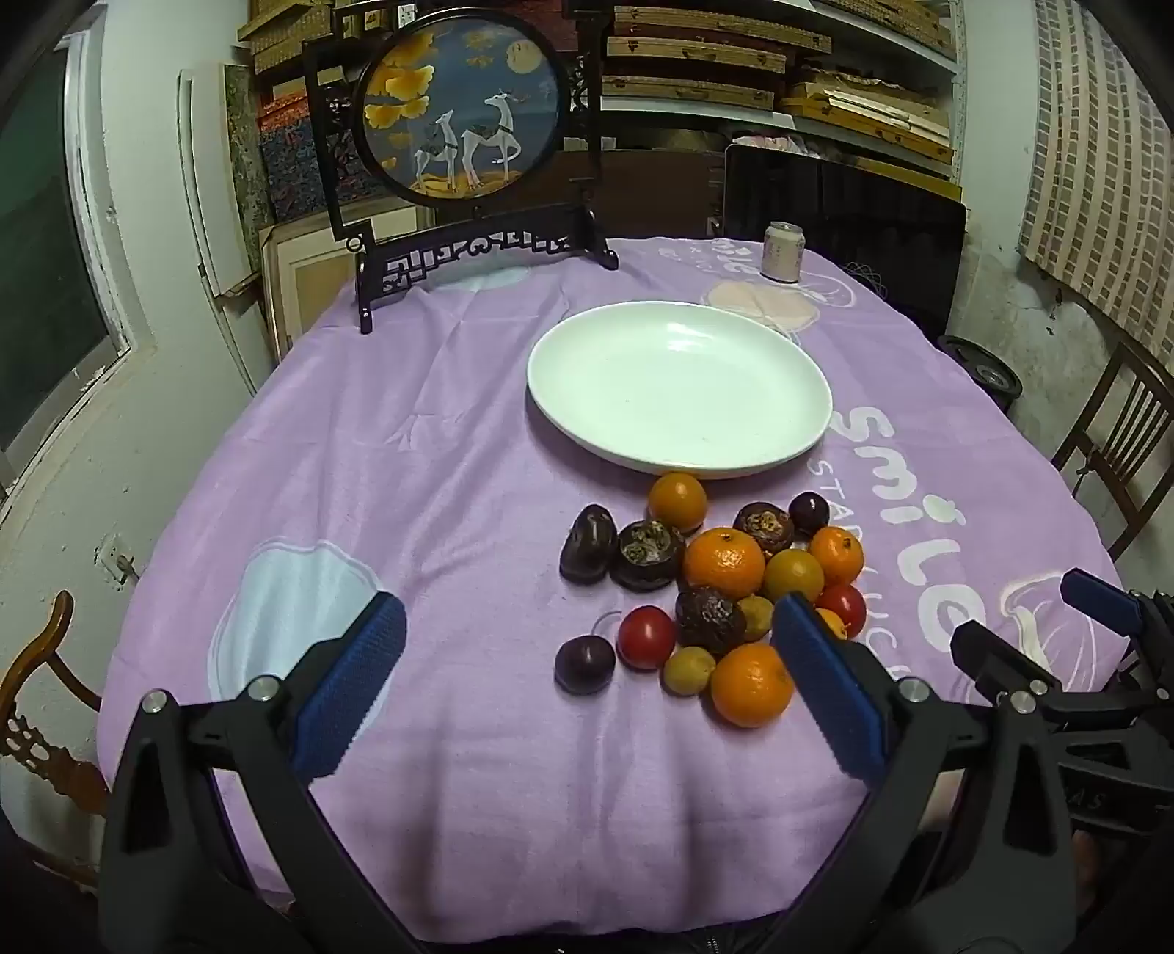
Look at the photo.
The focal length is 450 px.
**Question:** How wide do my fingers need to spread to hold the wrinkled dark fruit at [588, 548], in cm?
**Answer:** 2.7 centimetres

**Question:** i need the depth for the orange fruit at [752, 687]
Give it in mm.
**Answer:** 173 millimetres

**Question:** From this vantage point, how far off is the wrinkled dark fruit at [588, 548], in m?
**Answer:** 0.240 metres

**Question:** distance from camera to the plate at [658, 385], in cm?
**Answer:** 39.1 centimetres

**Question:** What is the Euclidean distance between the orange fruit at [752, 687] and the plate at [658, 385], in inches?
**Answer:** 10.9 inches

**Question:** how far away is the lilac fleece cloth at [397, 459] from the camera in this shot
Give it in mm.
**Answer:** 331 millimetres

